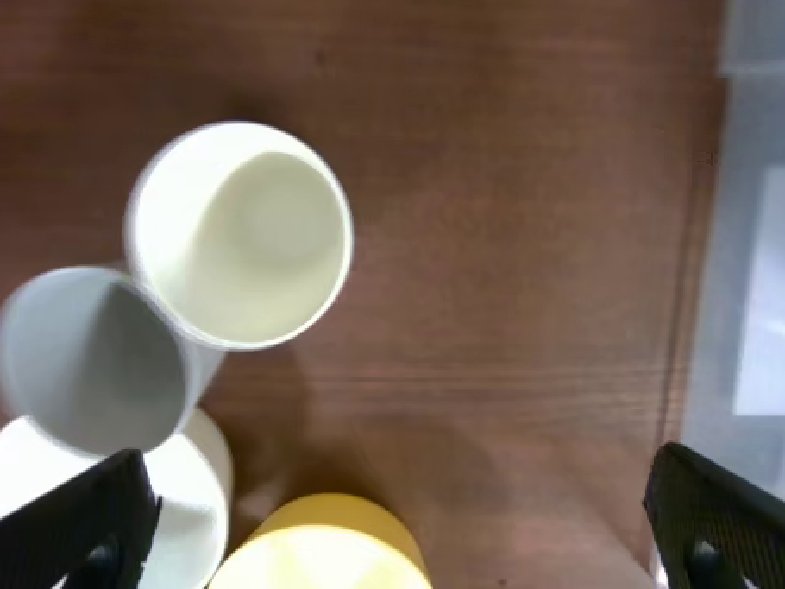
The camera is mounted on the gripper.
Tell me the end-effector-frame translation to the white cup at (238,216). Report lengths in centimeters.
Left: 8.1 centimetres, down: 2.1 centimetres, forward: 18.8 centimetres
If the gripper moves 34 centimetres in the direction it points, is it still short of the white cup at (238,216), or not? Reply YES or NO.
NO
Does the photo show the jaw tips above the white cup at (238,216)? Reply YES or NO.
NO
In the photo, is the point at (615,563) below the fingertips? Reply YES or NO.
YES
